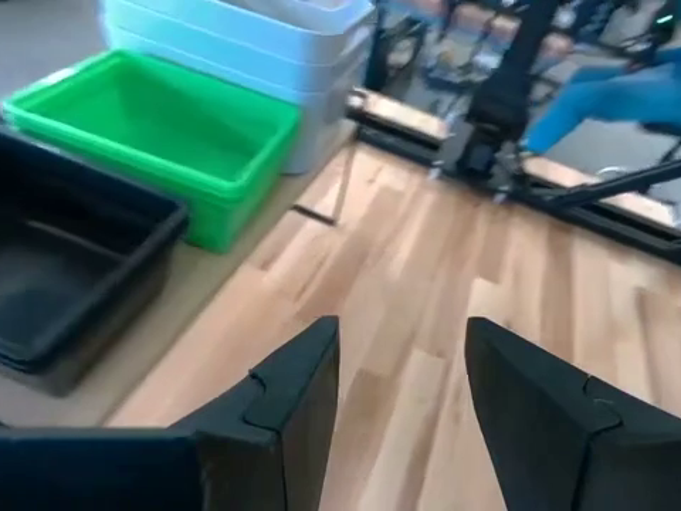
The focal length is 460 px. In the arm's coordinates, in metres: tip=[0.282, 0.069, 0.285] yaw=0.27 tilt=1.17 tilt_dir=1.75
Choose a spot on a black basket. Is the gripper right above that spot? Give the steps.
Black basket: pixel (46, 239)
Going straight down, the gripper lands: below the picture
Offset right in the picture ≈ -0.188 m
Offset up in the picture ≈ 0.149 m
Picture right, in the arm's axes = (cos(yaw), sin(yaw)) = (cos(0.27), sin(0.27)) = (0.964, 0.267)
Picture up, in the arm's axes = (-sin(yaw), cos(yaw)) = (-0.267, 0.964)
Move = offset right · picture right + offset up · picture up = -0.188 · (0.964, 0.267) + 0.149 · (-0.267, 0.964) = (-0.221, 0.093) m
Target = tip + move = (0.282, 0.069) + (-0.221, 0.093) = (0.061, 0.162) m
Distance to move = √((-0.221)² + 0.093²) = 0.240 m
Lined up (within 0.02 m)? 0.240 ≥ 0.02, so no
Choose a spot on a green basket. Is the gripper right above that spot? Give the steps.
Green basket: pixel (182, 129)
Going straight down, the gripper lands: below the picture
Offset right in the picture ≈ -0.143 m
Offset up in the picture ≈ 0.282 m
Picture right, in the arm's axes = (cos(yaw), sin(yaw)) = (cos(0.27), sin(0.27)) = (0.964, 0.267)
Picture up, in the arm's axes = (-sin(yaw), cos(yaw)) = (-0.267, 0.964)
Move = offset right · picture right + offset up · picture up = -0.143 · (0.964, 0.267) + 0.282 · (-0.267, 0.964) = (-0.213, 0.234) m
Target = tip + move = (0.282, 0.069) + (-0.213, 0.234) = (0.069, 0.303) m
Distance to move = √((-0.213)² + 0.234²) = 0.316 m
Lined up (within 0.02 m)? 0.316 ≥ 0.02, so no
